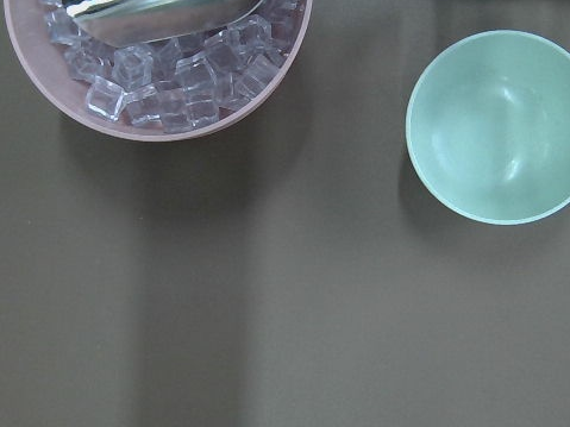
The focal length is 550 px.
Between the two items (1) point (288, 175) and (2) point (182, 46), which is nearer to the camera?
(2) point (182, 46)

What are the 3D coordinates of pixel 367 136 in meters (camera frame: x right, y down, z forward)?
(0.066, -0.062, 0.437)

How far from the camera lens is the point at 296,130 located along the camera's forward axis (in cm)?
44.1

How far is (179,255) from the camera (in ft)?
1.453

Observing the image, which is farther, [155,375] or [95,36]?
[155,375]

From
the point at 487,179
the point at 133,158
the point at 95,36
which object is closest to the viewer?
the point at 95,36

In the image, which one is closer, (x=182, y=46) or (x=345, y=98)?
(x=182, y=46)

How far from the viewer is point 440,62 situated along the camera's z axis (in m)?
0.383

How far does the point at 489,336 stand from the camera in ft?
1.388

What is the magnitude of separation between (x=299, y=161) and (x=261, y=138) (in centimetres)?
3.6

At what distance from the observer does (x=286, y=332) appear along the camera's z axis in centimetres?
43.4

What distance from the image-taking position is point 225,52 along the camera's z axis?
15.21 inches

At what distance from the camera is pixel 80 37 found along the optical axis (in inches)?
15.46

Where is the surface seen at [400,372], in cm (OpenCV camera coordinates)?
(9.0, 12.5, 42.7)

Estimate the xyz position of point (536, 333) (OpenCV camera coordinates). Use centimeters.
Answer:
(19.5, 9.4, 42.1)

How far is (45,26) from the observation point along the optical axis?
0.388 m

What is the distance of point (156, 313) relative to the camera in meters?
0.442

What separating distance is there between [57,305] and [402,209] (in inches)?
11.25

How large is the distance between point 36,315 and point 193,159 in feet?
0.581

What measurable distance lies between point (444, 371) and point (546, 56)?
0.246 m

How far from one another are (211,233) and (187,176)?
0.050m

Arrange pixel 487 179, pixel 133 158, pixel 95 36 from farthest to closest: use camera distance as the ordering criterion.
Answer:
pixel 133 158 → pixel 487 179 → pixel 95 36

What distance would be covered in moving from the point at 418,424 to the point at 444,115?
0.789 ft
